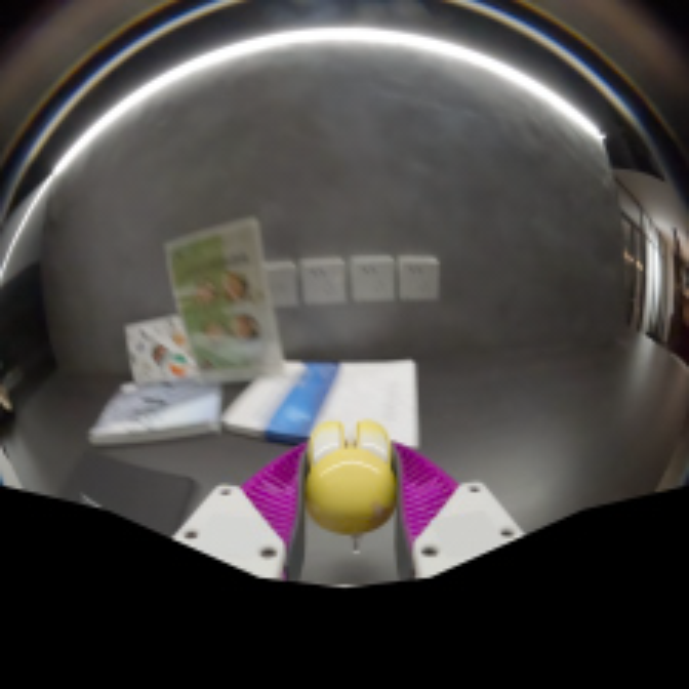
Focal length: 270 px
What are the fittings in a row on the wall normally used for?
Plugging in electrical devices
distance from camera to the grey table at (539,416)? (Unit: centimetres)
37.2 cm.
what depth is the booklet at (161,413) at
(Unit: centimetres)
41.3 cm.
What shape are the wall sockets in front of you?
Roughly square
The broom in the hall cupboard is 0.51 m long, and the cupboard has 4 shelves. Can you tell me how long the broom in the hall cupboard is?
The broom in the hall cupboard is 0.51 m long.
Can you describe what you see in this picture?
A gripper with purple fingers holds a rounded yellow object over a dark grey table with booklets and leaflets, in front of a grey wall with power sockets.
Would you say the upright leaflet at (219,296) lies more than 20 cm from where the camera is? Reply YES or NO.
YES.
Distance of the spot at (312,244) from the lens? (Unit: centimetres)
52.7 cm.
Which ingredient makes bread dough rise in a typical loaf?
Yeast
